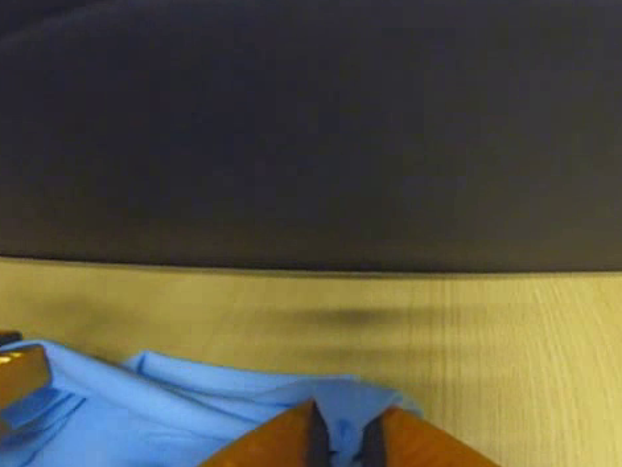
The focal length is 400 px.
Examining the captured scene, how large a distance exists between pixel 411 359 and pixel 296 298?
4.19 inches

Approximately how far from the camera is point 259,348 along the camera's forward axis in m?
0.271

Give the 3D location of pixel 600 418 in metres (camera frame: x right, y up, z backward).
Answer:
(0.173, -0.124, -0.164)

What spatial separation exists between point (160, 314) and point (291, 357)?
0.418ft

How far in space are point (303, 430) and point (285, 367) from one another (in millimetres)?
145

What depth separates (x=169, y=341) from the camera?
0.942 ft

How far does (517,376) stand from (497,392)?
1.9cm

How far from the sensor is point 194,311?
0.311 metres

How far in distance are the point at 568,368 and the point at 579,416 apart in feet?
0.132

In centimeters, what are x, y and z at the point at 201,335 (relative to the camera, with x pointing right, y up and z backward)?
(-8.5, -8.6, -28.9)

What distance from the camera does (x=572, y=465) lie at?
14.7 cm

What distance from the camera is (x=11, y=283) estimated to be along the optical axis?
1.270ft

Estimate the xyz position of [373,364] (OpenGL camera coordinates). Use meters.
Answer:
(0.039, -0.096, -0.245)

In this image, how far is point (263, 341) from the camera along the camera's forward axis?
276 millimetres

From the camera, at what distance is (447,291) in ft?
0.942

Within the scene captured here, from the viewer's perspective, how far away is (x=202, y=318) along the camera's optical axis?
11.94 inches

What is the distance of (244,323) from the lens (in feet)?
0.963

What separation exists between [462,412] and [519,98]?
0.197 meters
